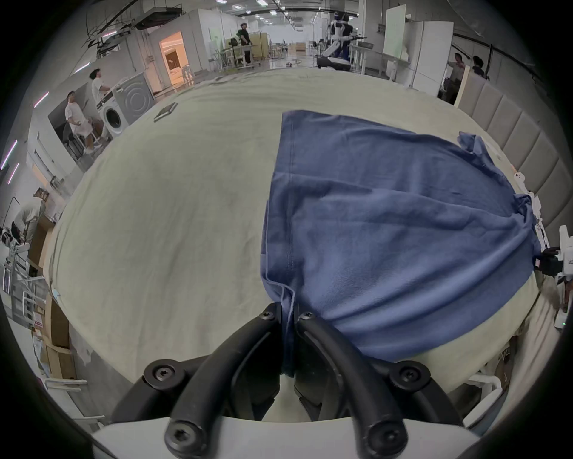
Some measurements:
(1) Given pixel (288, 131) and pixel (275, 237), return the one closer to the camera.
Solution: Pixel (275, 237)
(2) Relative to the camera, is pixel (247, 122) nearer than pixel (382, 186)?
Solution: No
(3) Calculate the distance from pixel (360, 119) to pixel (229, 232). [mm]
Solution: Approx. 291 mm
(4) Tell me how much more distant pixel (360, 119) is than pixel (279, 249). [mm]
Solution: Approx. 112 mm
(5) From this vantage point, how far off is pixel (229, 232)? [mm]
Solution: Approx. 145 mm
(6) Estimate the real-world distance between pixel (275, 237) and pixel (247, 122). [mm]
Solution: Approx. 236 mm
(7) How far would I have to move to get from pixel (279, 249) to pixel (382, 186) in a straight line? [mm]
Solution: Approx. 131 mm
